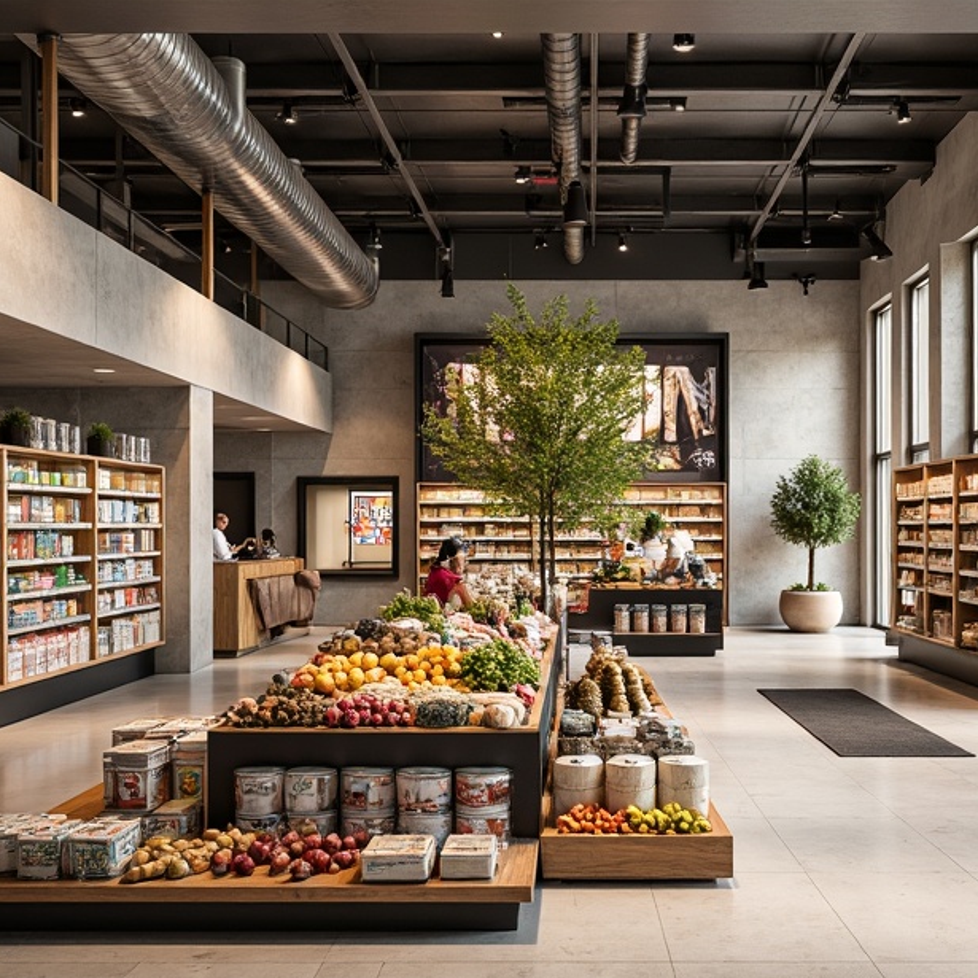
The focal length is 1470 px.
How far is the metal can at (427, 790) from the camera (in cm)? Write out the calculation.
Endpoints: (396, 789), (452, 789)
True size ≈ 22.0 cm
Size in the image = 452 - 396 = 56 px
Distance = focal length × true size / size in the image = 1470 × 22.0 / 56 = 577.5 cm
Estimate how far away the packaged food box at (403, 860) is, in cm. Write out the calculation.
Endpoints: (360, 858), (436, 858)
True size ≈ 27.3 cm
Size in the image = 436 - 360 = 76 px
Distance = focal length × true size / size in the image = 1470 × 27.3 / 76 = 528.0 cm
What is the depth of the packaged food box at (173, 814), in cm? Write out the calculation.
Endpoints: (143, 821), (201, 816)
True size ≈ 23.3 cm
Size in the image = √((201 - 143)² + (821 - 816)²) = 58 px
Distance = focal length × true size / size in the image = 1470 × 23.3 / 58 = 590.5 cm
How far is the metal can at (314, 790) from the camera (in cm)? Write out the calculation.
Endpoints: (283, 790), (338, 790)
True size ≈ 21.4 cm
Size in the image = 338 - 283 = 55 px
Distance = focal length × true size / size in the image = 1470 × 21.4 / 55 = 572.0 cm
